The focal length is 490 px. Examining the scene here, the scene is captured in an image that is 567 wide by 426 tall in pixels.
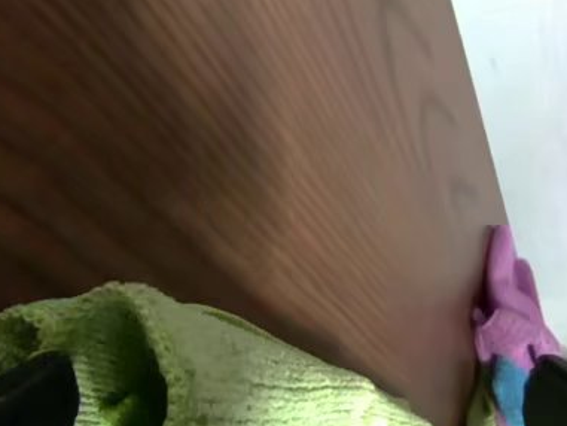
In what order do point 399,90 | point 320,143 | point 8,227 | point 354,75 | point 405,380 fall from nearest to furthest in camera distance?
1. point 8,227
2. point 320,143
3. point 354,75
4. point 399,90
5. point 405,380

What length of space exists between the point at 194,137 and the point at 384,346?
0.666 feet

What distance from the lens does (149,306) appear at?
0.335 feet

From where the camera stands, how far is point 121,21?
0.409ft

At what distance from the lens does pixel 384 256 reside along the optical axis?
287 mm

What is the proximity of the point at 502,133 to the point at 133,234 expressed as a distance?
0.496m

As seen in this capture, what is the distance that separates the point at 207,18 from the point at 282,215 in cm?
7.9

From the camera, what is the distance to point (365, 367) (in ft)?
0.904

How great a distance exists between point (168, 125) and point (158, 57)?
19 millimetres

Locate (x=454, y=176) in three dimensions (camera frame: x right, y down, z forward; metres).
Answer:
(0.146, -0.031, 0.407)

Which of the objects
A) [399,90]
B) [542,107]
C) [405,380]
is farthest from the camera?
[542,107]

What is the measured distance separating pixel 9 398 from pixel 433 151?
0.326 m

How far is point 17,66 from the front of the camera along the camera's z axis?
0.341 ft

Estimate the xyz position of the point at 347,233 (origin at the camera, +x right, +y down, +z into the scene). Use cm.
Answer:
(3.2, 1.0, 24.4)

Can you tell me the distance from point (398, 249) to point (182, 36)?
0.679 ft

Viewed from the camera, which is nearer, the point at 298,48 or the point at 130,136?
the point at 130,136

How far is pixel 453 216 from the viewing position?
411mm

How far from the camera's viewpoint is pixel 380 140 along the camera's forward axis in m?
0.270

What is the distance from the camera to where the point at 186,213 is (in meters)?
0.150

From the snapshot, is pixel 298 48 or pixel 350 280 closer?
pixel 298 48

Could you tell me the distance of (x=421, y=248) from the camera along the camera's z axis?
34.6 centimetres

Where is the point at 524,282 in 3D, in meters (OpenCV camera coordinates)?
(0.291, 0.083, 0.575)

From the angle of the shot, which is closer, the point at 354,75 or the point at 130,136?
the point at 130,136
